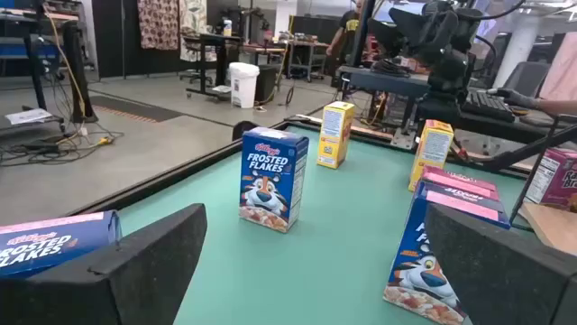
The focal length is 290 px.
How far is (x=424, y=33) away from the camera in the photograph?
0.49 metres

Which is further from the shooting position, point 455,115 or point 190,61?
point 190,61

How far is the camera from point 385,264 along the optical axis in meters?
0.35

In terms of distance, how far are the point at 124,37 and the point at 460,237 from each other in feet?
21.04

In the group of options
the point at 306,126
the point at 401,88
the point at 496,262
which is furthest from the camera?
the point at 401,88

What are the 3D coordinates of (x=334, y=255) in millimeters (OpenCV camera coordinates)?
(54, 110, 358)

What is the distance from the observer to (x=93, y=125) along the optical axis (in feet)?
10.94

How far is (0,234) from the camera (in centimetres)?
15.8

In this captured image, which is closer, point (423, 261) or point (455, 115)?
point (423, 261)

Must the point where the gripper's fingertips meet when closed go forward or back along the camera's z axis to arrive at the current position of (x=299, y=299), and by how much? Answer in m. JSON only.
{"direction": "forward", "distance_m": 0.184}

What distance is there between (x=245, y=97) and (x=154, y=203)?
4676 mm

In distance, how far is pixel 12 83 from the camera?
385.6 cm

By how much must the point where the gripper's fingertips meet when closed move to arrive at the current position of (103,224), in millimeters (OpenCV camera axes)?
(-123, 16, 64)

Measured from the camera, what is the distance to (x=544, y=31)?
182.25 inches

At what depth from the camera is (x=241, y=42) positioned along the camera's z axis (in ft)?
15.52

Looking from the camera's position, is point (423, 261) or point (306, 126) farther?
point (306, 126)

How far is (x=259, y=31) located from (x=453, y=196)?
549.6 cm

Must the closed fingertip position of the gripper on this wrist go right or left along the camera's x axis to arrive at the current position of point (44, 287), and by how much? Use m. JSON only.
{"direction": "left", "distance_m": 0.048}

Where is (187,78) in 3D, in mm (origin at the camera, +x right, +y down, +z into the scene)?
(-2259, -1902, 6320)

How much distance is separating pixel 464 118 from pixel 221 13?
184.83 inches

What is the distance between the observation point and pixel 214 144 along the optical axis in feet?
10.43

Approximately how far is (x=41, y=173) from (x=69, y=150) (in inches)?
19.28

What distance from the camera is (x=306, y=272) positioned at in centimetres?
32.8

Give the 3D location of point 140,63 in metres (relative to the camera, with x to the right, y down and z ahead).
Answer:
(-2.931, -1.980, 5.625)

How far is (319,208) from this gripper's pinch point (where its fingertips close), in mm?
348

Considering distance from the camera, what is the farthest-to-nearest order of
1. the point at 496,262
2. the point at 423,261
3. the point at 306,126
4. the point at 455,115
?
the point at 306,126 → the point at 455,115 → the point at 423,261 → the point at 496,262

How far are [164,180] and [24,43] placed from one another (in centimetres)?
352.8
